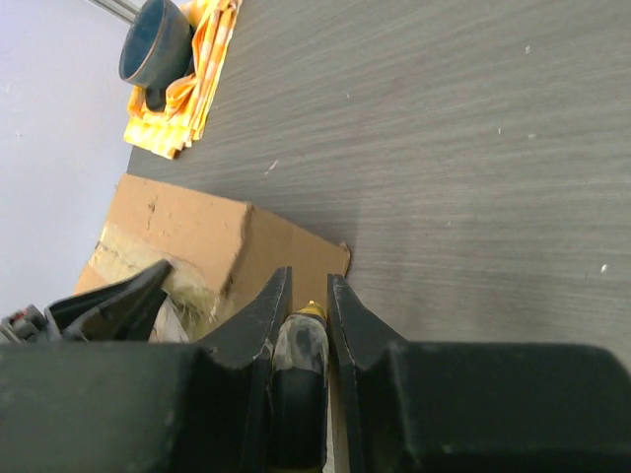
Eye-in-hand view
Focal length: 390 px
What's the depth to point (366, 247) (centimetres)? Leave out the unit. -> 31.1
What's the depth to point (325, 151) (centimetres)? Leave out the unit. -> 36.8
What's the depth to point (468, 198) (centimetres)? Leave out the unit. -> 26.3
